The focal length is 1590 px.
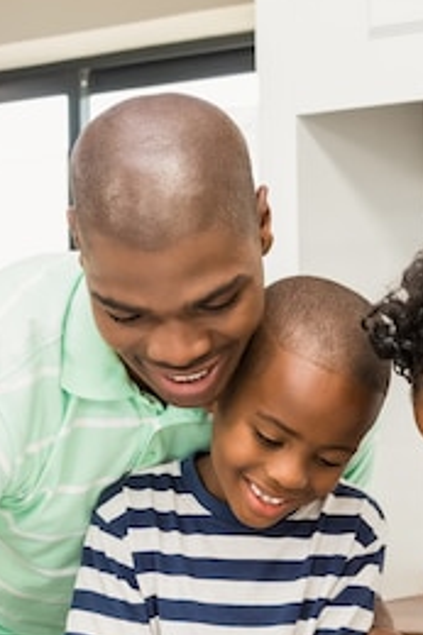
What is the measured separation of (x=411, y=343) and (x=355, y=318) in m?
0.07

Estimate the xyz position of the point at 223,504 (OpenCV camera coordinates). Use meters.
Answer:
(0.01, 0.18, 1.55)

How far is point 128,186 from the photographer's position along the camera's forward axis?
1.32m

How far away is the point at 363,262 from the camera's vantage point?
288cm

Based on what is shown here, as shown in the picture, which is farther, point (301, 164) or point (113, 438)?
point (301, 164)

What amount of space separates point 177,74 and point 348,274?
122cm

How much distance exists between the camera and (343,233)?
2.83m

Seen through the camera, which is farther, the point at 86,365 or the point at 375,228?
the point at 375,228

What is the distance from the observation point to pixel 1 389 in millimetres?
1449

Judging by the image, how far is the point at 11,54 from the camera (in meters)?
4.00

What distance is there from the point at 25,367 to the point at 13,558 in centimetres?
22

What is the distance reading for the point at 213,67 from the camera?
3.83 meters

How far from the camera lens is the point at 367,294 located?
9.53 ft

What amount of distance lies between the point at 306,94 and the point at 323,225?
229mm

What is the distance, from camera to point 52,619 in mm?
1621

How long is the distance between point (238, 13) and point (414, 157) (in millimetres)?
740

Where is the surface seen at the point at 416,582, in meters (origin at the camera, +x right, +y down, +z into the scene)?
(0.39, 0.50, 2.99)

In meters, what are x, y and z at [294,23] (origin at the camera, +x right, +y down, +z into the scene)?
(0.14, -0.51, 2.76)

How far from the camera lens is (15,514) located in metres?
1.52

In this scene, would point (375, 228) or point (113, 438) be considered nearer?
point (113, 438)
